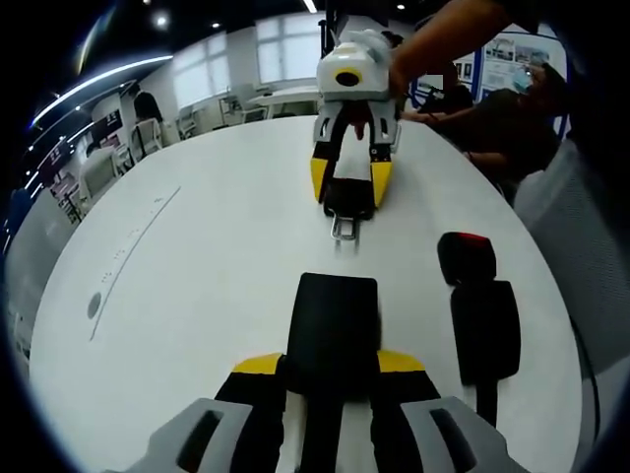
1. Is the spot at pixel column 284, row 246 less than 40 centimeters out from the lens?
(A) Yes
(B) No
(A) Yes
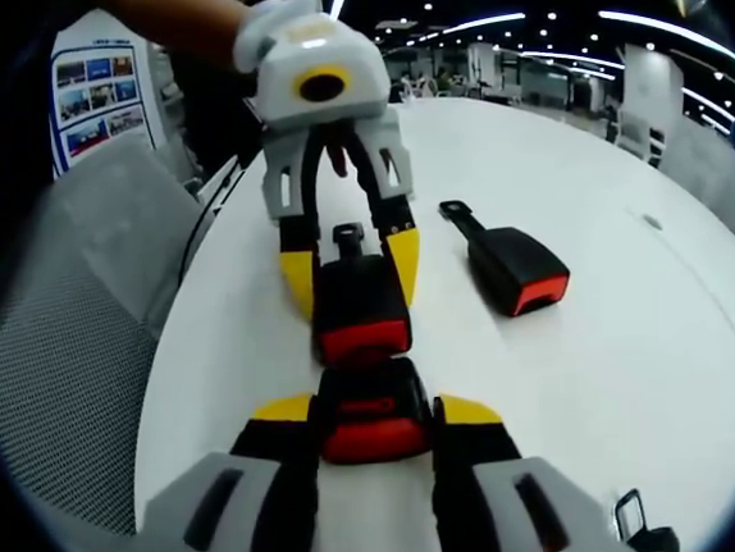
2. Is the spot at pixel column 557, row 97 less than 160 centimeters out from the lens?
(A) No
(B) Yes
(A) No
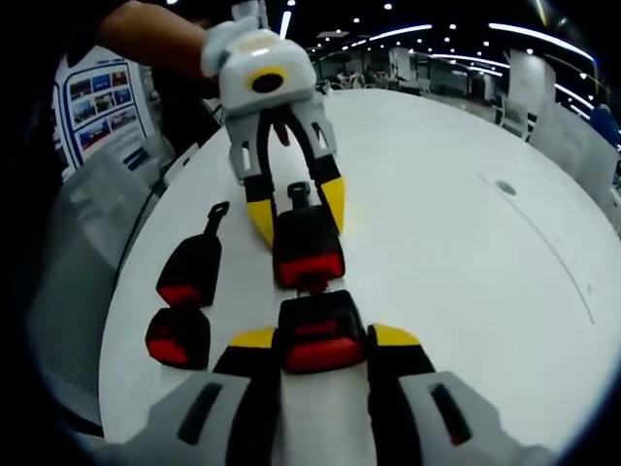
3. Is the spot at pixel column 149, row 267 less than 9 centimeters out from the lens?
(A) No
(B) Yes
(A) No
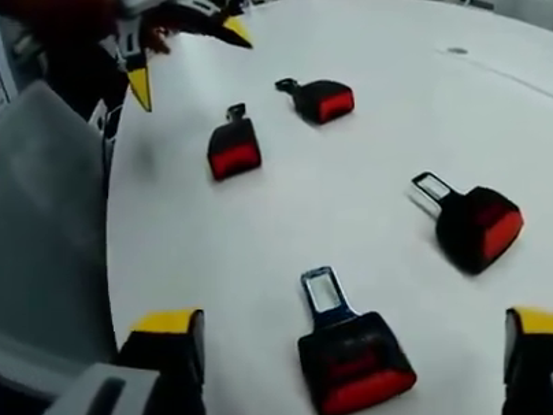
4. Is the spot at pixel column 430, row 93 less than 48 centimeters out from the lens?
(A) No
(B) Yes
(B) Yes
